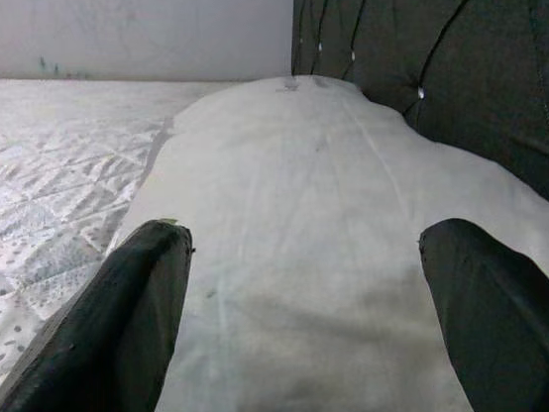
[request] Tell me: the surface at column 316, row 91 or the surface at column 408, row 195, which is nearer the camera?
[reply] The surface at column 408, row 195.
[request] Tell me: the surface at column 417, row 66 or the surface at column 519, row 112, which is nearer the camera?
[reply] The surface at column 519, row 112.
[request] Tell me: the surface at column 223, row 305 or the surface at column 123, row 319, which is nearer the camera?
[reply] The surface at column 123, row 319.
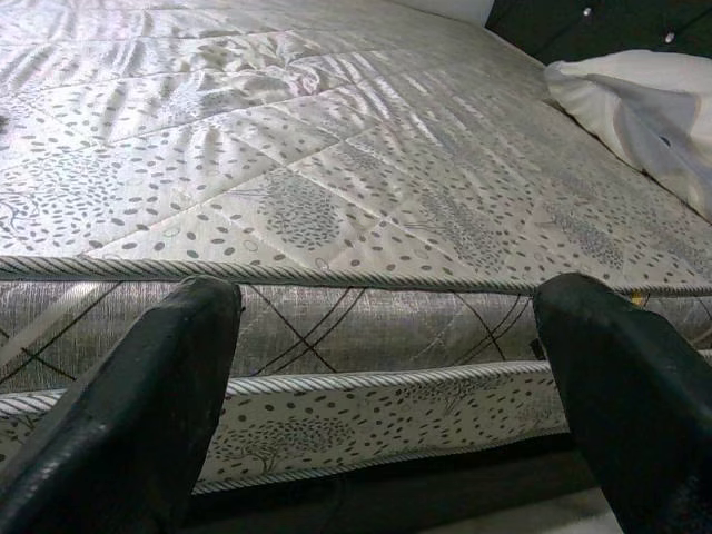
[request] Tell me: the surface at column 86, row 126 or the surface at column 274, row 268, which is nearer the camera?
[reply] The surface at column 274, row 268.
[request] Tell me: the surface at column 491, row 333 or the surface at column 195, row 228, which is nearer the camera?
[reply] The surface at column 195, row 228.
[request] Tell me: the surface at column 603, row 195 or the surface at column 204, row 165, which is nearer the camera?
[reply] The surface at column 204, row 165.
